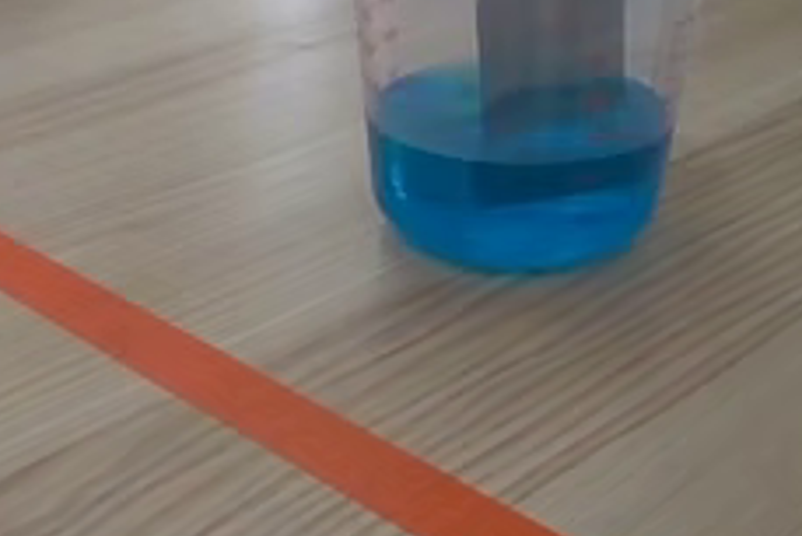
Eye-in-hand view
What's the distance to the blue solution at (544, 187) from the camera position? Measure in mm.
337 mm
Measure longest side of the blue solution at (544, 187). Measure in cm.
7.2 cm
